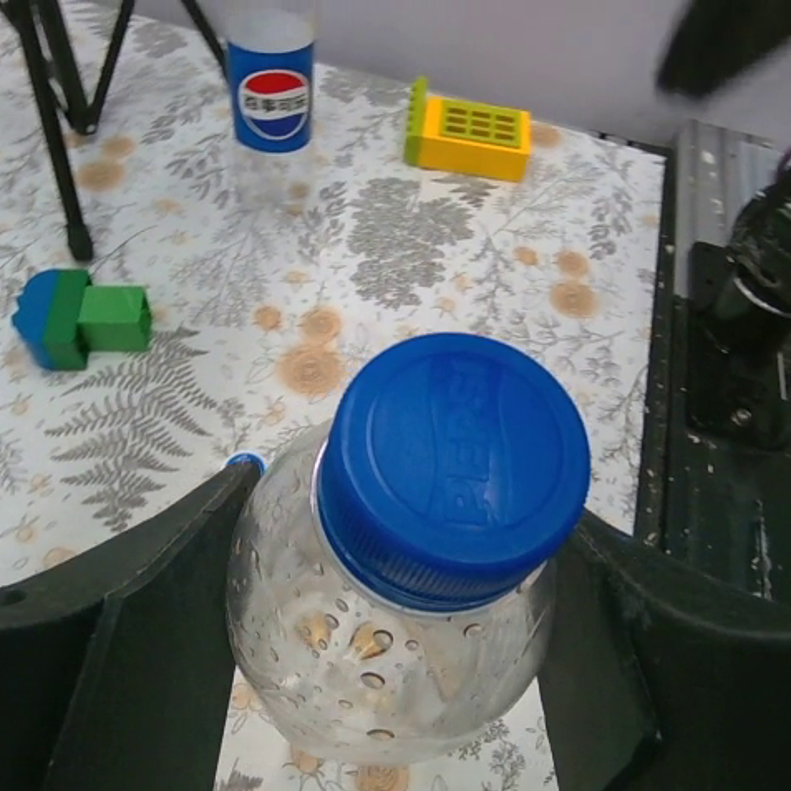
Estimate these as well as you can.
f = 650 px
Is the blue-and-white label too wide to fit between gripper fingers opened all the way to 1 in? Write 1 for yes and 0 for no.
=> 1
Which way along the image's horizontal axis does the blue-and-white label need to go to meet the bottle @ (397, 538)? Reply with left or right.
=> right
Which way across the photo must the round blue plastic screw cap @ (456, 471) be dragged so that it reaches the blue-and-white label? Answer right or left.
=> left
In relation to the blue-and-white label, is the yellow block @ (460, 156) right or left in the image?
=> right
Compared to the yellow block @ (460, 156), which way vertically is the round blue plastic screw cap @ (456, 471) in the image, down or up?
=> down
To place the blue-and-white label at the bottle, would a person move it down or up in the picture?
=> down
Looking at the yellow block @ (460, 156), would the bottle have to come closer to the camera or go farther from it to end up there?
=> farther
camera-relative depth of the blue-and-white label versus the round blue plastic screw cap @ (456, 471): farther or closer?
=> farther
